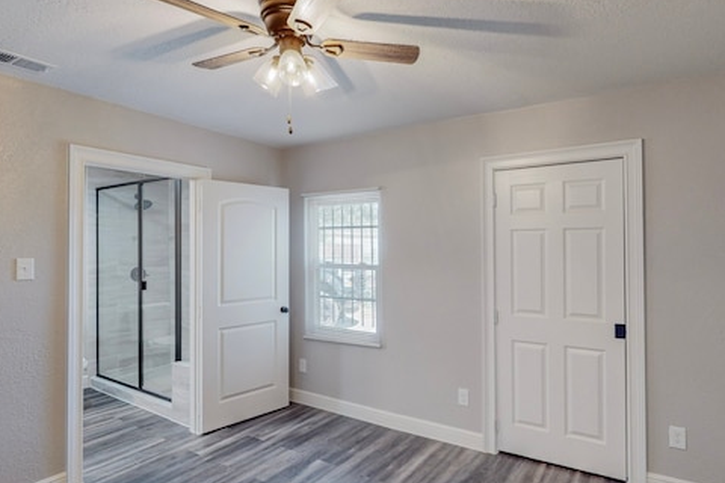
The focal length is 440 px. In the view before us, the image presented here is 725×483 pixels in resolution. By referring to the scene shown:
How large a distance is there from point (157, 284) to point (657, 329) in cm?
420

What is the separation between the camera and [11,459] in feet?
8.56

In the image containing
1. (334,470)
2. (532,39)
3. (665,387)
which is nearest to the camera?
(532,39)

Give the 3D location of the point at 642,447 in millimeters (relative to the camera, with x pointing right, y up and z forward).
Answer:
(1646, -1209, 2467)

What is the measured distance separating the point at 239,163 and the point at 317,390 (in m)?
2.12

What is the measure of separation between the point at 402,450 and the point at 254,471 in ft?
3.29

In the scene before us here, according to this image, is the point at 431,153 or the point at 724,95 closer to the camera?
the point at 724,95

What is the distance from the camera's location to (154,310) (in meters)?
4.50

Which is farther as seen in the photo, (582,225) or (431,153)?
(431,153)

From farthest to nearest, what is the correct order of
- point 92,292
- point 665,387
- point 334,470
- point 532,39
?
1. point 92,292
2. point 334,470
3. point 665,387
4. point 532,39

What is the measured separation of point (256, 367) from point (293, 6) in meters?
3.03

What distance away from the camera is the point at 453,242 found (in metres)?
3.25

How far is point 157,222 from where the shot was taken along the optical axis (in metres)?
4.46

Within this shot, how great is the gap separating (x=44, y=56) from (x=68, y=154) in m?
0.66

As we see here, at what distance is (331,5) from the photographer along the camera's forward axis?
4.73 ft

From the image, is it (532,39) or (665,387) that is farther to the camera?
(665,387)

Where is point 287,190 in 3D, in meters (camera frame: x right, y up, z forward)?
(-0.67, 0.46, 4.15)

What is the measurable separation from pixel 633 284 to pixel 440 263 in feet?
4.29

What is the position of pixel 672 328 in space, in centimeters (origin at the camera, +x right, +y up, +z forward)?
(178, -50, 239)

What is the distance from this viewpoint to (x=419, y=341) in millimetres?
3429

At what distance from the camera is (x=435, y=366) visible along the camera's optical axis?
11.0ft

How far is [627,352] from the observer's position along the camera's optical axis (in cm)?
254

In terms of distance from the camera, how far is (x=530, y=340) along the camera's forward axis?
292 cm
